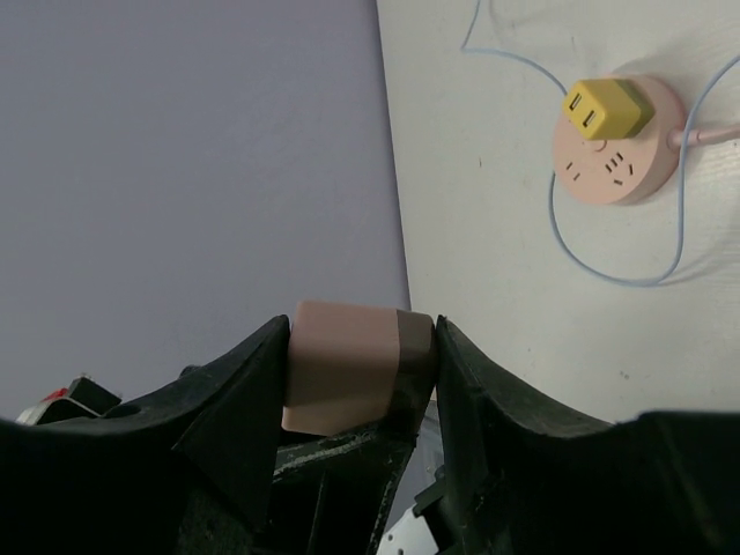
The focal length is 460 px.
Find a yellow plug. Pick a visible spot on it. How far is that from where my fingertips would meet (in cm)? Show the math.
Where the fingertips would meet: at (362, 331), depth ~ 14.9 cm
Yellow plug: at (607, 109), depth ~ 30.2 cm
Ahead = object depth - fingertip depth = 30.2 - 14.9 = 15.3 cm
Right of the fingertips ~ 15.8 cm
Down from the fingertips ~ -12.9 cm
Total distance = sqrt(ahead**2 + right**2 + down**2) = sqrt(15.3**2 + 15.8**2 + (-12.9)**2) = 25.5 cm
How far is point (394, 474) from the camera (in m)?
0.152
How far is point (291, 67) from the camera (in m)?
0.690
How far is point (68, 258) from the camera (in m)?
0.563
